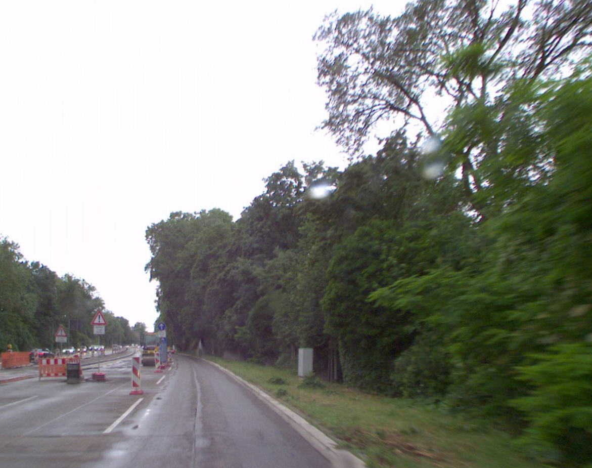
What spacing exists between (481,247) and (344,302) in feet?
13.1

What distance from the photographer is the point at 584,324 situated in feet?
20.9

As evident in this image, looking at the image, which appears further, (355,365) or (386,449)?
(355,365)

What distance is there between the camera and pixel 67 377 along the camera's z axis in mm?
18947

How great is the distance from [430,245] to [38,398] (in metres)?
12.0

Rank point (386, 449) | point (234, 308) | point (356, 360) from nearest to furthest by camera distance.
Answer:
point (386, 449) < point (356, 360) < point (234, 308)

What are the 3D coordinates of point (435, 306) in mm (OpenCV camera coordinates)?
(2074, 1148, 8067)

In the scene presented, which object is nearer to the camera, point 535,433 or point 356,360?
point 535,433

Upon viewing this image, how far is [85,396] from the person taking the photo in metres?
13.7

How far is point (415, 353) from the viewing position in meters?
13.6

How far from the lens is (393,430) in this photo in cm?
769

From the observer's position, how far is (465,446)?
6.43 meters

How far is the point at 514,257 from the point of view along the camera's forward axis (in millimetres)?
10119

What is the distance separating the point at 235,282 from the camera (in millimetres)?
49241

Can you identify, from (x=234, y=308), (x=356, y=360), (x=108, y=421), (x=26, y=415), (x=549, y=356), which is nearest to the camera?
(x=549, y=356)

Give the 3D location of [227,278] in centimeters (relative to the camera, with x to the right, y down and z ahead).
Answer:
(-689, 413, 4771)

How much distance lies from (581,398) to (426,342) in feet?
26.4

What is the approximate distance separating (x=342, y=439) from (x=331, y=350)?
14.8 meters

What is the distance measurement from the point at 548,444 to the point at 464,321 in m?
2.73

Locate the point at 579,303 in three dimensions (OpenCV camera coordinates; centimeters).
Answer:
(336, 90, 668)

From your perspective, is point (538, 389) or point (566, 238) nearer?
point (538, 389)

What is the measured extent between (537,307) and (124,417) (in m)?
7.72

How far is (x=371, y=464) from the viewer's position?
5.58 meters
